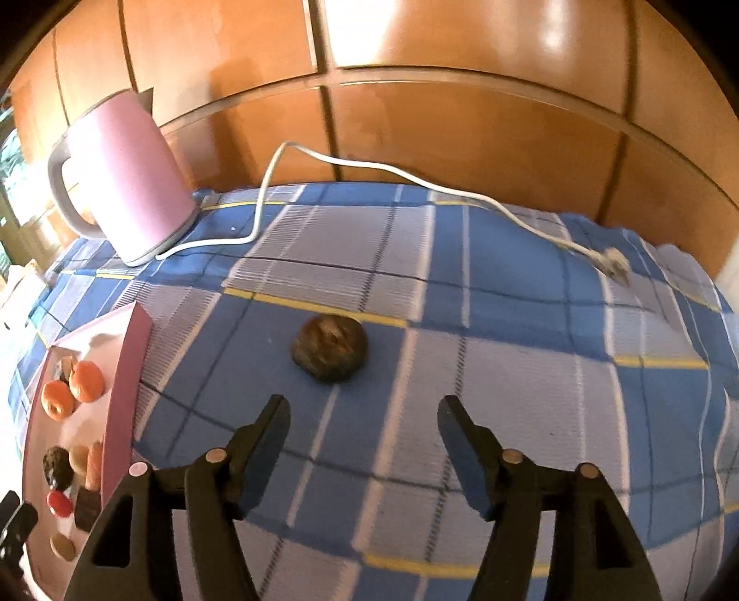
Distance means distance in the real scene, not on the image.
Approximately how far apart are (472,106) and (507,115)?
44 millimetres

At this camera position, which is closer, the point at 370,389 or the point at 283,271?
the point at 370,389

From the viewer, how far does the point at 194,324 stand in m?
0.216

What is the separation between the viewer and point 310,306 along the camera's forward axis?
0.220m

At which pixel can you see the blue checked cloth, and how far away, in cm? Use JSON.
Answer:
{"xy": [508, 296], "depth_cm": 21.3}

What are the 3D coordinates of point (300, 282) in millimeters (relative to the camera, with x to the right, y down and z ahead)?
(-53, -34, 237)

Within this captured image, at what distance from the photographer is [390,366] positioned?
0.185 m

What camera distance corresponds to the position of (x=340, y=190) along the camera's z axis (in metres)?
0.330

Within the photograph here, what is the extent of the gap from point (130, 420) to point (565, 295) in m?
0.365

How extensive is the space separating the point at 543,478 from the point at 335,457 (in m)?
0.115

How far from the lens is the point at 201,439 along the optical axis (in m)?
0.155

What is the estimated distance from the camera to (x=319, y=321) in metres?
0.182

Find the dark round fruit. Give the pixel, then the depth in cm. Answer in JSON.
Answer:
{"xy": [329, 348], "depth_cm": 17.0}

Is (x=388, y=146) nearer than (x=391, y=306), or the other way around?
(x=391, y=306)

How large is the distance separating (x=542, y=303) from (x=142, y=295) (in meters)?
0.409

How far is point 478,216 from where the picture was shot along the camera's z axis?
0.828 feet

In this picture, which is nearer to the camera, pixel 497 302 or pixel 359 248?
pixel 497 302

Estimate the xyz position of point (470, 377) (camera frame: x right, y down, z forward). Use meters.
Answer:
(0.070, 0.036, 0.174)

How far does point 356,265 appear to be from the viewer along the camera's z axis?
0.806 feet
